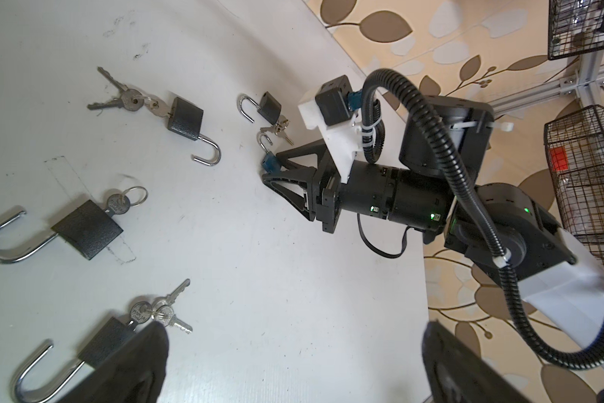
Which direction, right or left, is a sideways-moving arm going if it passes over the black padlock @ (x=106, y=341) before the blue padlock @ (x=269, y=163)?
Right
Suppose a depth sensor read the black padlock @ (x=106, y=341) as exactly as far away as the blue padlock @ (x=269, y=163), and the reading for the blue padlock @ (x=269, y=163) was accurate. Was the reading for the black padlock @ (x=106, y=341) too high or too low?
Too high
A list of the two items meant to run from right to left was accidentally written left to right. Which item heads that mistaken list, the blue padlock @ (x=269, y=163) or the black padlock @ (x=106, y=341)?
The black padlock
In a NumPy image array indexed as img[row, col] with row 0 at the top, is the row index of the black padlock @ (x=106, y=341) larger than that of the blue padlock @ (x=269, y=163)?
Yes
